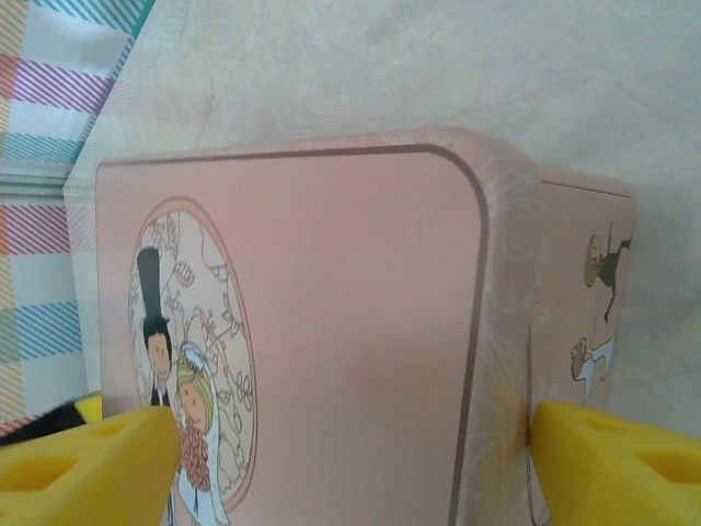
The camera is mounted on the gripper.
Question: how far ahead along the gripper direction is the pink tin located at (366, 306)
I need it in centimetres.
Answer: Approximately 0.7 centimetres.

